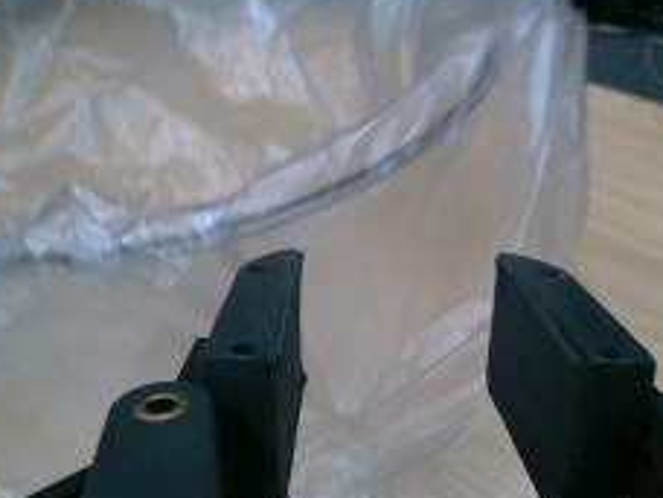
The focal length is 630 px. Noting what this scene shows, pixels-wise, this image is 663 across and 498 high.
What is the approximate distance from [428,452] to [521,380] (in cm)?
15.7

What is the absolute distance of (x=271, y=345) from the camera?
0.075 metres

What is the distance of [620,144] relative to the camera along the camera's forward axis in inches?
14.51

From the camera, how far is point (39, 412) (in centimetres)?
21.6

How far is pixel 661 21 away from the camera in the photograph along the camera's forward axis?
181.9cm

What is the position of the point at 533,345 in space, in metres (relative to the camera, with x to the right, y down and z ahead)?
(0.027, 0.013, 0.085)

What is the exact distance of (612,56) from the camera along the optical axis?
170.5 cm

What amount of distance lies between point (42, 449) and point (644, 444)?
20.3 centimetres

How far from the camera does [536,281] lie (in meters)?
0.092

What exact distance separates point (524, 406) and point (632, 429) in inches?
0.70

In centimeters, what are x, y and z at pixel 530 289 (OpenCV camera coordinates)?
(2.8, 0.6, 8.9)

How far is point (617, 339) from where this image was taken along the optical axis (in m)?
0.074

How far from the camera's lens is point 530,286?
0.090 meters

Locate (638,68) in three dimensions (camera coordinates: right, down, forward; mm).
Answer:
(809, -474, 1652)

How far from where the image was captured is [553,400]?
0.256 feet

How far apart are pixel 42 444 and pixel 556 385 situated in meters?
0.194

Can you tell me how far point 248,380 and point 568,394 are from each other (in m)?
0.038
